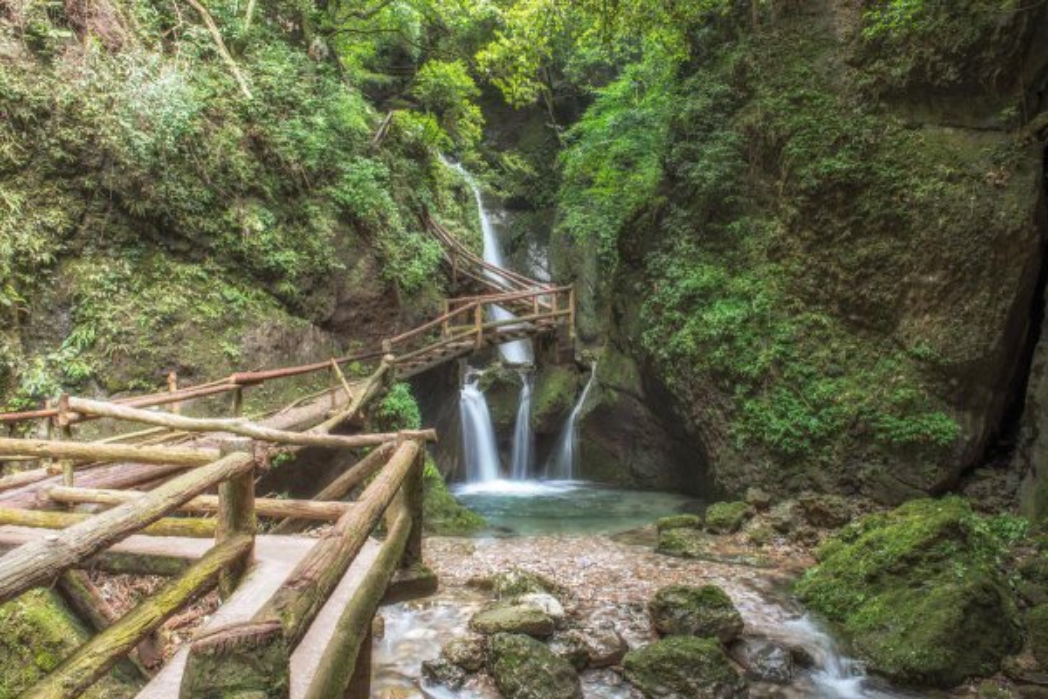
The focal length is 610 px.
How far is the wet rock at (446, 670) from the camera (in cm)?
526.6
